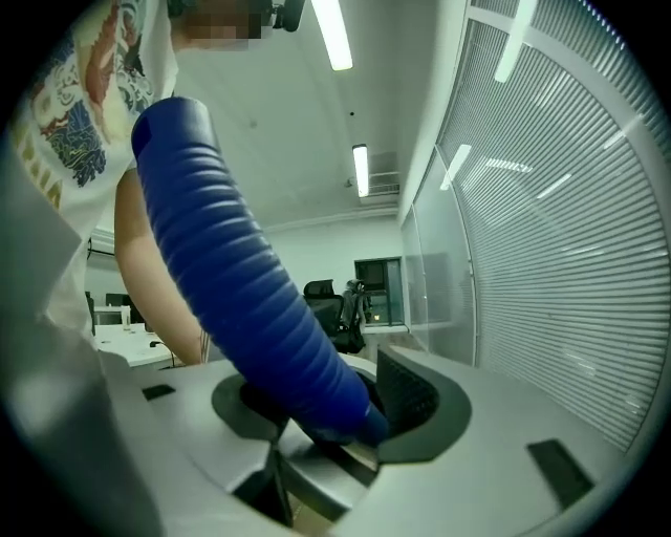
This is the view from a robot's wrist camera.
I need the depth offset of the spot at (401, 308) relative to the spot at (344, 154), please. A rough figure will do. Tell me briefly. The spot at (401, 308) is 1.2m farther back.
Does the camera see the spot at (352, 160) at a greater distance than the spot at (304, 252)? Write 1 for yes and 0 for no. 0
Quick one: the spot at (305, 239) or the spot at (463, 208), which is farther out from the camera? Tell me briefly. The spot at (305, 239) is the more distant one.
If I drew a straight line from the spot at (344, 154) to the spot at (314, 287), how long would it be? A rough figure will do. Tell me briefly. roughly 2.7m
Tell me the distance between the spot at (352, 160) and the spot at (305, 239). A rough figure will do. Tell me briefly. It comes to 2.4m.
